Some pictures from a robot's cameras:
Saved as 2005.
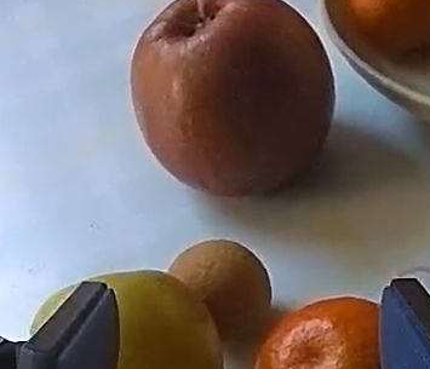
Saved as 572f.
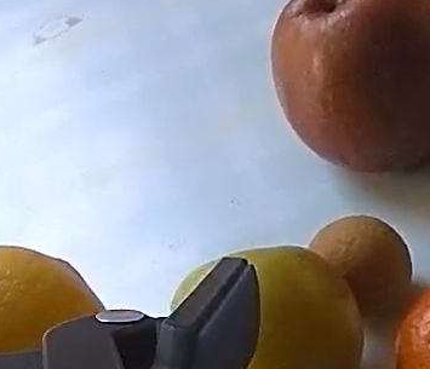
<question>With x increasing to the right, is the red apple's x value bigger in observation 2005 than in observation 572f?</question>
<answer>no</answer>
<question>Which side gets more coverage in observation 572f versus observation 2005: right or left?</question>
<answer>left</answer>
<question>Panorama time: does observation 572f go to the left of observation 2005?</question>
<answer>yes</answer>
